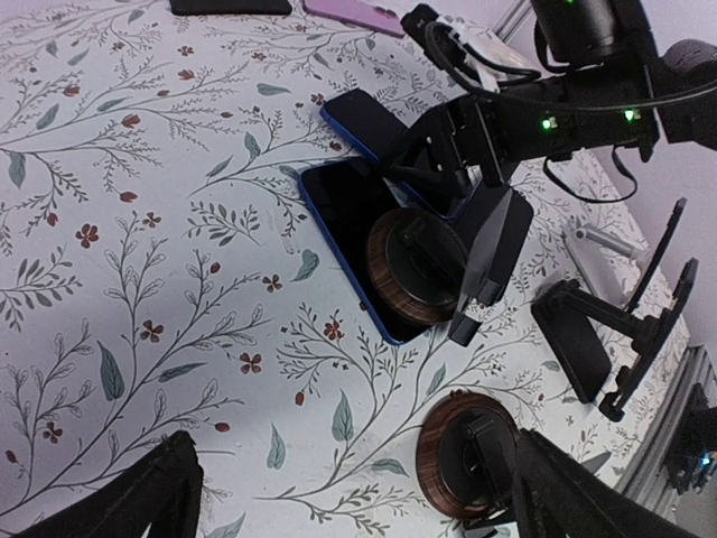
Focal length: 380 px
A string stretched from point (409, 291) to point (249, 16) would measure thirty-six centimetres.
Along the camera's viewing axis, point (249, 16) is thirty-six centimetres out.
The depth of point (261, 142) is twenty-nine centimetres.
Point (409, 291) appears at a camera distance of twenty-six centimetres.
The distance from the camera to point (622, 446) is thirty centimetres.
